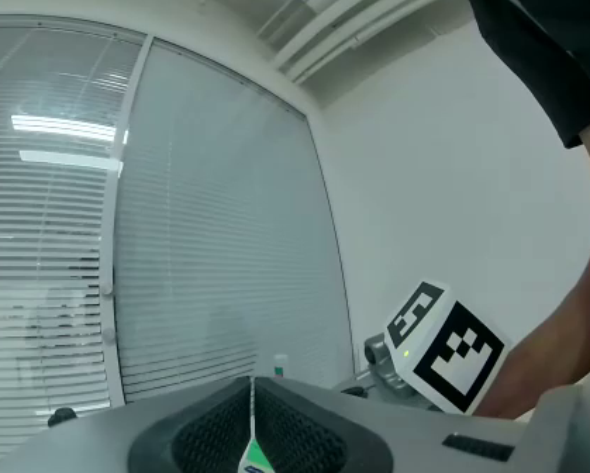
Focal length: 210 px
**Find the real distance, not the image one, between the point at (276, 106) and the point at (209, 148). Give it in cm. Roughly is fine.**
89 centimeters.

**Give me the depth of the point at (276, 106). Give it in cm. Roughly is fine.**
149 centimeters.

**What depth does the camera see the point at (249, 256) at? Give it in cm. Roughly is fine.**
79 centimeters.

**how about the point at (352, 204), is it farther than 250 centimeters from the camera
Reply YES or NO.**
NO.

